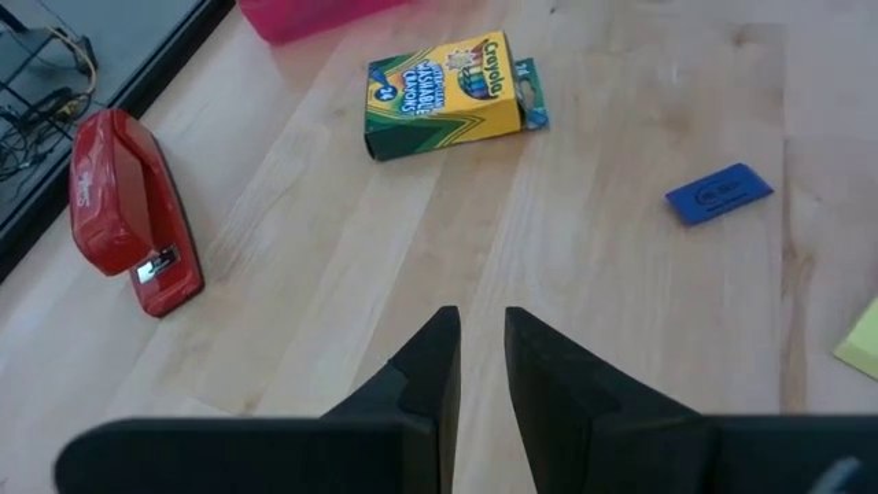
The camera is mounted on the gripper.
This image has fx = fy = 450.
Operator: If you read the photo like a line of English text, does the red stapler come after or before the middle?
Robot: before
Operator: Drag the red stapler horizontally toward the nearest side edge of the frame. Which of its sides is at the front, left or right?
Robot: left
